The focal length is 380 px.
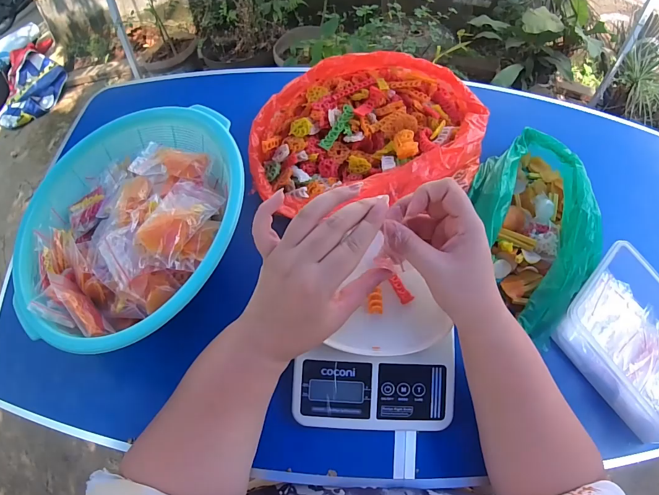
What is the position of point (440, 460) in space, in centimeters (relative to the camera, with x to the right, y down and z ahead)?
(10.8, 21.1, 32.4)

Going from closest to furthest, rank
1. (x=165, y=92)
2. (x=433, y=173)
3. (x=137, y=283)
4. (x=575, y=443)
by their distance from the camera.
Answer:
(x=575, y=443), (x=137, y=283), (x=433, y=173), (x=165, y=92)

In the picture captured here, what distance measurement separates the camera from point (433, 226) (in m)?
0.33

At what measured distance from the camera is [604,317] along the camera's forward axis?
14.39 inches

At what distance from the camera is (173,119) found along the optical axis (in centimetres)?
45.2

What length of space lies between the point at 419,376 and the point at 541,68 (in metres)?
1.62

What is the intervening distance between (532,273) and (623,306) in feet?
0.45

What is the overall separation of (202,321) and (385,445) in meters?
0.23

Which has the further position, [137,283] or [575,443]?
[137,283]

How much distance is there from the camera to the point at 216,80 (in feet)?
2.17

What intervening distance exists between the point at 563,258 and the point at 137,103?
75.0 cm

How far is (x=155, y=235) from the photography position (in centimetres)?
34.0

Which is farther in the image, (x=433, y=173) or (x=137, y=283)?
(x=433, y=173)

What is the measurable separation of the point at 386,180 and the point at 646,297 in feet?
1.24

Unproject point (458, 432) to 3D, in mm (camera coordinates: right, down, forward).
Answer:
(127, 184, 332)

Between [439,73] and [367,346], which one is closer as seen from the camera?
[367,346]

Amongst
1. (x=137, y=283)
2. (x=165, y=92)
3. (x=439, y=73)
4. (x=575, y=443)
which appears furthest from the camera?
(x=165, y=92)

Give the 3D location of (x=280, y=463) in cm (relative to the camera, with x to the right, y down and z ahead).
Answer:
(-5.3, 21.1, 33.1)

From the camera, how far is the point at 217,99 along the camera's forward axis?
68.5cm

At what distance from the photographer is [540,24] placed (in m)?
1.10

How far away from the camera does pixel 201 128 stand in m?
0.44

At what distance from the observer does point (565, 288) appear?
367mm

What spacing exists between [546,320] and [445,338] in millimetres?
127
